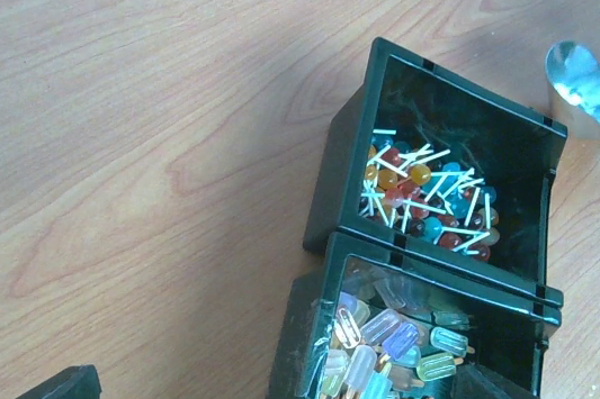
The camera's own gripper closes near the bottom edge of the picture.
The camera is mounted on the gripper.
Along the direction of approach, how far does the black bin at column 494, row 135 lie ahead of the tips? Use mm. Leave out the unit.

220

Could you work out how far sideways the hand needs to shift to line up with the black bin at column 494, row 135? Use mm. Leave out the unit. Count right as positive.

+144

